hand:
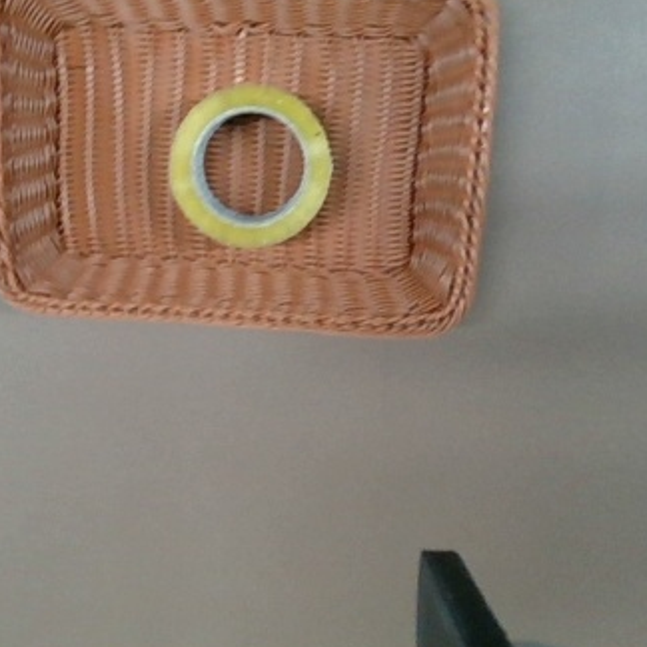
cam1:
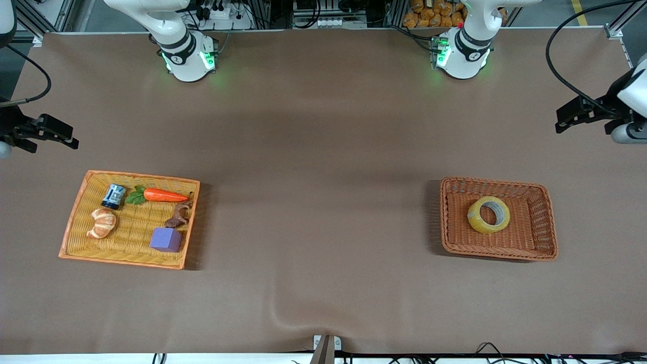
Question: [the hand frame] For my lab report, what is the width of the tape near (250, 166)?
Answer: Approximately 112 mm

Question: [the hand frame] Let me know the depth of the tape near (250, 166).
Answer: Approximately 587 mm

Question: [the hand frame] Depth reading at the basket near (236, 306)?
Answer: Approximately 561 mm

